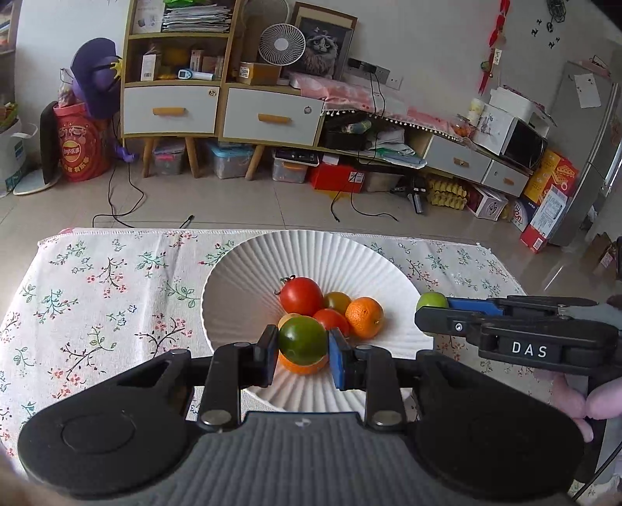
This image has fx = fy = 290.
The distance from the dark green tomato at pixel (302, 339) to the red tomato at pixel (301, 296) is 10.7 cm.
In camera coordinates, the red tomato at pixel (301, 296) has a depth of 25.4 cm.
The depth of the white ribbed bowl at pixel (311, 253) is 31.0 cm.
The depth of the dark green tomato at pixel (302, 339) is 14.7 cm.
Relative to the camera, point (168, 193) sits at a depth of 96.7 cm.
